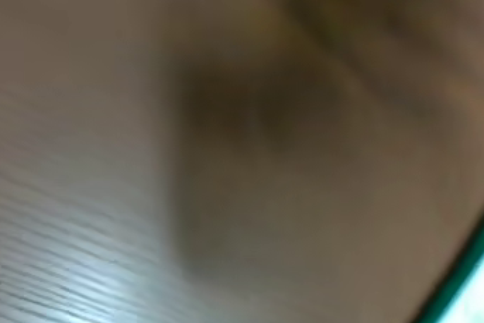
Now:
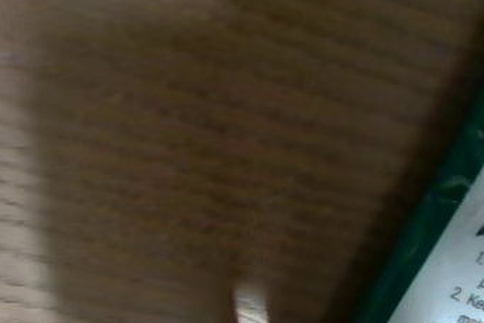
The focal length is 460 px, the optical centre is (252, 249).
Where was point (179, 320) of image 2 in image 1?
out of view
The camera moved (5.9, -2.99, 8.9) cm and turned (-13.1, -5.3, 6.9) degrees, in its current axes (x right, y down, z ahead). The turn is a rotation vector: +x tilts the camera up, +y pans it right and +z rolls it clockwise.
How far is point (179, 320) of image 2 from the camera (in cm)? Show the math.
Same point in image 1: out of view, so can't triangulate
Depth by eye ≈ 8.7 cm
